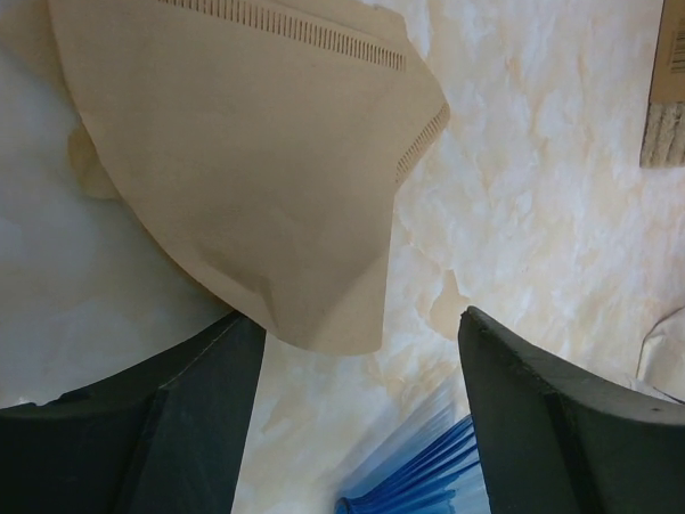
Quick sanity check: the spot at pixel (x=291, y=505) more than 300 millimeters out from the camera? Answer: No.
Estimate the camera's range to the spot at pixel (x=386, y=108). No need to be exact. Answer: 171 millimeters.
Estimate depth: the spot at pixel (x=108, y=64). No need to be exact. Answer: 112 millimeters.
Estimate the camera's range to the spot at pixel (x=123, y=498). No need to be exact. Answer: 67 millimeters.
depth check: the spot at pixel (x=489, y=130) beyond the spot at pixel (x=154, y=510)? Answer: Yes.
